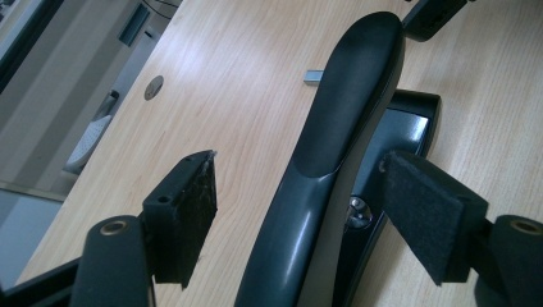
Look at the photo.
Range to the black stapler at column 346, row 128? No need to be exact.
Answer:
0.13 m
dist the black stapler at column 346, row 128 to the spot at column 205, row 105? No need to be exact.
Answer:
0.28 m
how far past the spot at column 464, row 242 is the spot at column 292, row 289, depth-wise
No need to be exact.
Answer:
0.07 m
